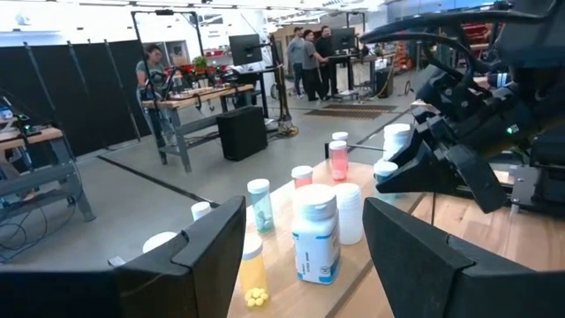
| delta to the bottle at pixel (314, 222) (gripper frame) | 0.02 m to the right / 0.08 m down / 0.12 m forward |
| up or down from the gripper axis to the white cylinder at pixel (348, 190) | down |
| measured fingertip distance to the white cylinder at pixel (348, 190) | 0.20 m |
